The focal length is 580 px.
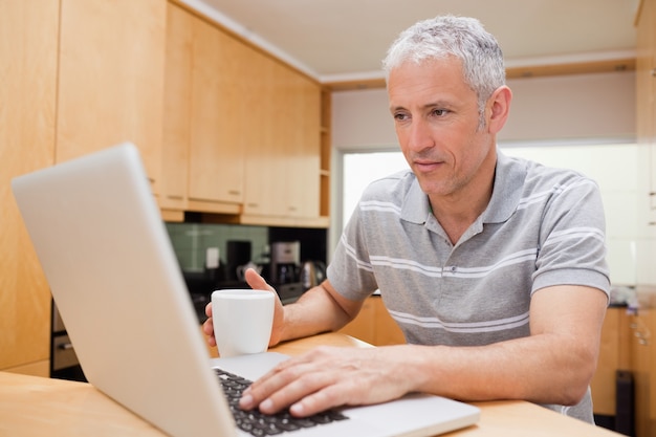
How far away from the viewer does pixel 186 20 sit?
3227 millimetres

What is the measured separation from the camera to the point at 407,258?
130cm

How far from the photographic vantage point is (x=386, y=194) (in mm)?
1424

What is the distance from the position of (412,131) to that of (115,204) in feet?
2.72

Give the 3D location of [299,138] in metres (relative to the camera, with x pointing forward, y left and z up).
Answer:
(4.52, 0.22, 0.62)

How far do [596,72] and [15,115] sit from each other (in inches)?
156

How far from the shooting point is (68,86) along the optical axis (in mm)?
2121

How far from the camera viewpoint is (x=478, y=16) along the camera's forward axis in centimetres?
350

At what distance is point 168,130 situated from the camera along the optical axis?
3.05 m

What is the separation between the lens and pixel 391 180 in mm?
1465

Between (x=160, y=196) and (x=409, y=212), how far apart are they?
1.87 meters

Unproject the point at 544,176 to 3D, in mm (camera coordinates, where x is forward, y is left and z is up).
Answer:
(1191, -441, 85)

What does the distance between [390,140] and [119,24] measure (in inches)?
114

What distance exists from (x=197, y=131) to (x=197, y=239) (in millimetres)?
902

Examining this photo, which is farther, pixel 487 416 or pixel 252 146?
pixel 252 146

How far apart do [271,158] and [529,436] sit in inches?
142

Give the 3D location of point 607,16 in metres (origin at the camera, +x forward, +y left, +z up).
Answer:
(3.43, -1.64, 1.19)

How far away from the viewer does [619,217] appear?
432cm

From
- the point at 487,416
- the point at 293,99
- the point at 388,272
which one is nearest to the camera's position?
the point at 487,416

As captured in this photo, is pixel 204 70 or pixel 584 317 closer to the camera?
pixel 584 317

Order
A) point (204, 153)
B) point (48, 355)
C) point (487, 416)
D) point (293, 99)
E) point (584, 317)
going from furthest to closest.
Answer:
1. point (293, 99)
2. point (204, 153)
3. point (48, 355)
4. point (584, 317)
5. point (487, 416)

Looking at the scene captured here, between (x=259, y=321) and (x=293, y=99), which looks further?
(x=293, y=99)

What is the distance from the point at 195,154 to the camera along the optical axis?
3258mm
